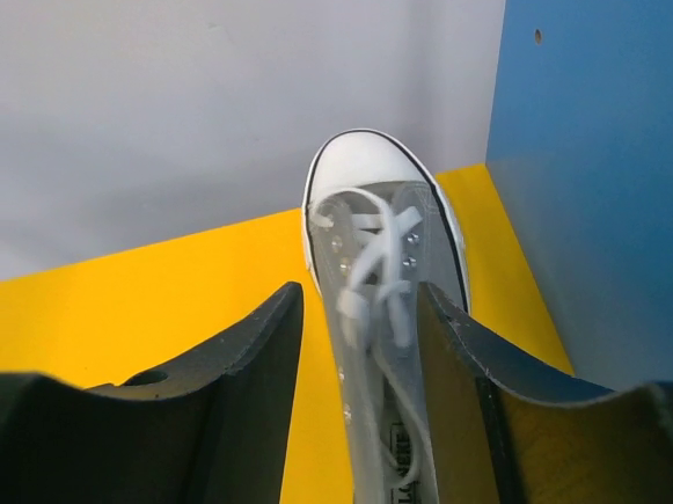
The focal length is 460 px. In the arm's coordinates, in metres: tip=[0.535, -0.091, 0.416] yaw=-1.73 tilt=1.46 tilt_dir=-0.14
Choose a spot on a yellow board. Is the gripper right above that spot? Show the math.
Yellow board: at (96, 321)
Going straight down, the gripper lands at: (374, 336)
Gap right in the image ~ -0.189 m
Gap up in the image ~ 0.046 m
Image right, in the arm's axes = (cos(yaw), sin(yaw)) = (cos(-1.73), sin(-1.73)) = (-0.159, -0.987)
Image up, in the arm's axes = (-sin(yaw), cos(yaw)) = (0.987, -0.159)
Move = gap right * image right + gap up * image up = -0.189 * (-0.159, -0.987) + 0.046 * (0.987, -0.159) = (0.075, 0.179) m
New position = tip + move = (0.535, -0.091) + (0.075, 0.179) = (0.610, 0.088) m
Distance to move = sqrt(0.075**2 + 0.179**2) = 0.194 m
Lined up (within 0.02 m)? 0.194 >= 0.02, so no
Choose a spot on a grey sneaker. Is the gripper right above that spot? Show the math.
Grey sneaker: at (382, 232)
Going straight down, the gripper lands at: (374, 336)
Gap right in the image ~ 0.004 m
Gap up in the image ~ 0.050 m
Image right, in the arm's axes = (cos(yaw), sin(yaw)) = (cos(-1.73), sin(-1.73)) = (-0.159, -0.987)
Image up, in the arm's axes = (-sin(yaw), cos(yaw)) = (0.987, -0.159)
Move = gap right * image right + gap up * image up = 0.004 * (-0.159, -0.987) + 0.050 * (0.987, -0.159) = (0.049, -0.012) m
New position = tip + move = (0.535, -0.091) + (0.049, -0.012) = (0.584, -0.103) m
Distance to move = sqrt(0.049**2 + (-0.012)**2) = 0.050 m
Lined up (within 0.02 m)? 0.050 >= 0.02, so no
